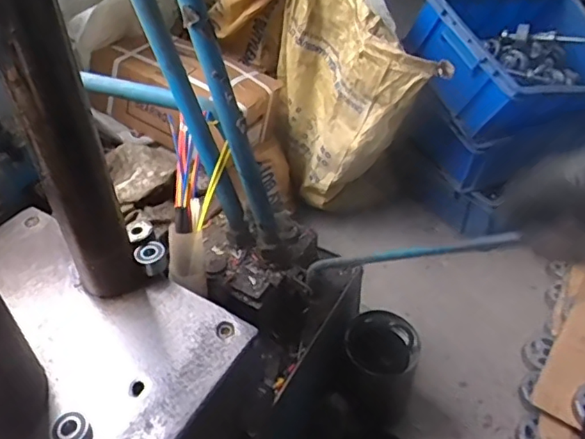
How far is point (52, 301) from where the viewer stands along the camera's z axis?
0.612 m

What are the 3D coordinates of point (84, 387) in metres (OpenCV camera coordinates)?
(-0.207, 0.165, 0.539)

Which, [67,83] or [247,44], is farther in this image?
[247,44]

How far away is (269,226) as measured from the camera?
0.718 m

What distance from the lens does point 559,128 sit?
108.1 centimetres

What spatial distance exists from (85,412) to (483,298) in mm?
844

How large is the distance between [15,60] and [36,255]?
329 mm

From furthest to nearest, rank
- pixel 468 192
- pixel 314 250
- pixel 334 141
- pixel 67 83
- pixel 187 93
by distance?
pixel 468 192 → pixel 334 141 → pixel 314 250 → pixel 187 93 → pixel 67 83

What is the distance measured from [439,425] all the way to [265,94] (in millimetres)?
718

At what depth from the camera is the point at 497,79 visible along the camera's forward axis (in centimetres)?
100.0

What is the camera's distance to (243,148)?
635mm

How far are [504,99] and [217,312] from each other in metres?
0.714

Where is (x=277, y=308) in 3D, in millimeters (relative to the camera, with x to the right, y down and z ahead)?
(-24, 131, 825)

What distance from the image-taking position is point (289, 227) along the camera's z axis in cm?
82.6

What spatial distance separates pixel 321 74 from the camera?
1139 mm

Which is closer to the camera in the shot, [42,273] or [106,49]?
[42,273]

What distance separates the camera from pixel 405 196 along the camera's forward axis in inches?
53.80

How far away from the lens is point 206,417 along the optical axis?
87.8 centimetres

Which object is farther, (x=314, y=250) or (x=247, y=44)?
(x=247, y=44)

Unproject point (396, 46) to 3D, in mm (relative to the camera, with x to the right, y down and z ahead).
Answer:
(178, -301, 920)

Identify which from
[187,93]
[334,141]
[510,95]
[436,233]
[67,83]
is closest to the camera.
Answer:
[67,83]

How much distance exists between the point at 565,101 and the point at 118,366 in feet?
3.034

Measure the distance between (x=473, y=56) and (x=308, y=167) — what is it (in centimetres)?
42.8
